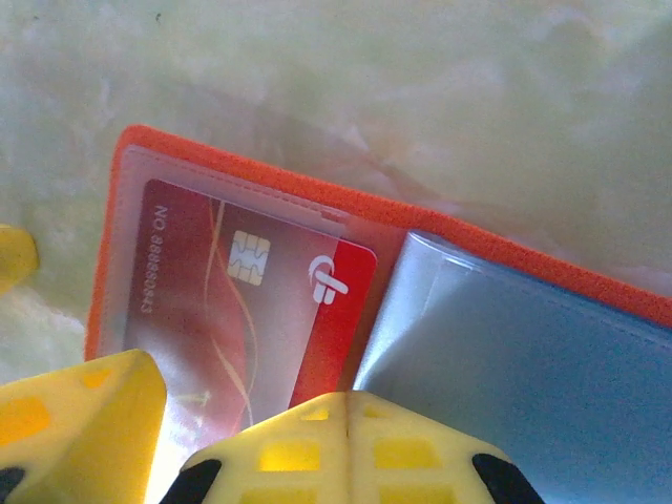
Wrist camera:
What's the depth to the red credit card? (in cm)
9.2
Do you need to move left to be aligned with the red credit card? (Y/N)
Y
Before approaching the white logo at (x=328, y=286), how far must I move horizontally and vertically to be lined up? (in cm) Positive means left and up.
0.4, 2.9
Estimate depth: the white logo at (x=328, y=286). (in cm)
8.7
